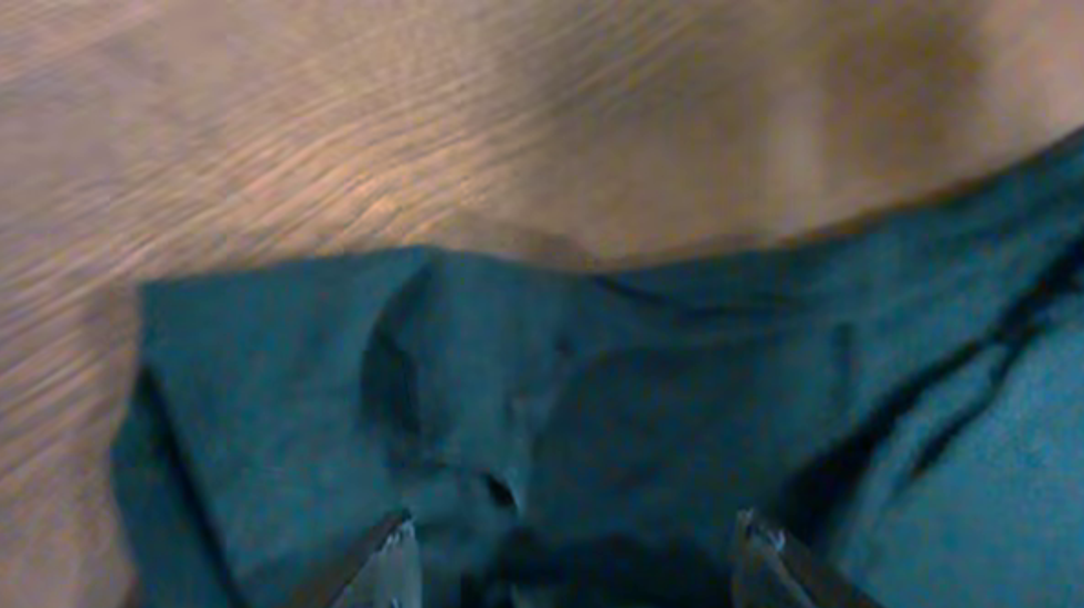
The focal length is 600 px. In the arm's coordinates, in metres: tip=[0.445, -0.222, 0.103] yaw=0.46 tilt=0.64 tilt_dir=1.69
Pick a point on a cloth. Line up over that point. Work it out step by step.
Cloth: at (889, 384)
Spot straight below the gripper: (500, 473)
Gap right in the picture ≈ 0.160 m
Gap up in the picture ≈ 0.033 m
Picture right, in the arm's axes = (cos(yaw), sin(yaw)) = (cos(0.46), sin(0.46)) = (0.896, 0.444)
Picture up, in the arm's axes = (-sin(yaw), cos(yaw)) = (-0.444, 0.896)
Move = gap right × picture right + gap up × picture up = 0.160 × (0.896, 0.444) + 0.033 × (-0.444, 0.896) = (0.129, 0.101) m
New position = tip + move = (0.445, -0.222) + (0.129, 0.101) = (0.574, -0.121) m
Length of the move = √(0.129² + 0.101²) = 0.164 m
Lined up before the move (within 0.02 m)? 0.164 ≥ 0.02, so no
